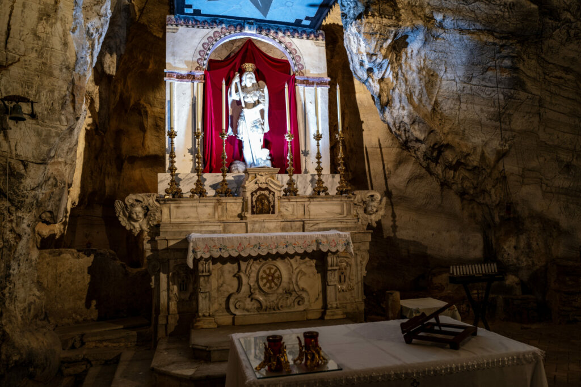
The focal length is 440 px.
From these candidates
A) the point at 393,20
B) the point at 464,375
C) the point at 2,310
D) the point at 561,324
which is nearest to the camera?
the point at 464,375

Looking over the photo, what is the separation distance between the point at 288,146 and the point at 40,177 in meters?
4.09

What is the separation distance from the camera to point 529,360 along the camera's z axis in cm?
288

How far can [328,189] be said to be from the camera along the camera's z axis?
8055mm

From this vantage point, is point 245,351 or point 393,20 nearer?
point 245,351

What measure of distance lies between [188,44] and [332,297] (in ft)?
18.5

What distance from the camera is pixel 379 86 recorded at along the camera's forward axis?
9.79m

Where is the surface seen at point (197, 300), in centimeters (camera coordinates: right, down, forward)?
(-131, 150, 609)

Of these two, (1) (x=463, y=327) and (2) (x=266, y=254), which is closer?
(1) (x=463, y=327)

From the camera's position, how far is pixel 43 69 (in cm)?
573

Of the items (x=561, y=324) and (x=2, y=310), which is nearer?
(x=2, y=310)

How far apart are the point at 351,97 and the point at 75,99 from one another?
289 inches

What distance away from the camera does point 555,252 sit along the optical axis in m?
8.23

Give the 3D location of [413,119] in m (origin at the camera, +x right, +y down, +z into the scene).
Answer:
(2.63, -1.58, 9.32)

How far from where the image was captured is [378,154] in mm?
10805

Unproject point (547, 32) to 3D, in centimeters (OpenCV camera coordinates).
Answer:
(469, -295, 793)

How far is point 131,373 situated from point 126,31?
9.04m

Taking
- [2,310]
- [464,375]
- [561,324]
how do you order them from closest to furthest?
[464,375], [2,310], [561,324]

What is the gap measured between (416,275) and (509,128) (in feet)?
12.7

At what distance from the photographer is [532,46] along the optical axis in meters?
8.11

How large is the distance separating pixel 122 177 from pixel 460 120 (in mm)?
9240

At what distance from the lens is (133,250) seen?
12469 millimetres

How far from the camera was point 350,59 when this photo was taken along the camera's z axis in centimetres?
1024
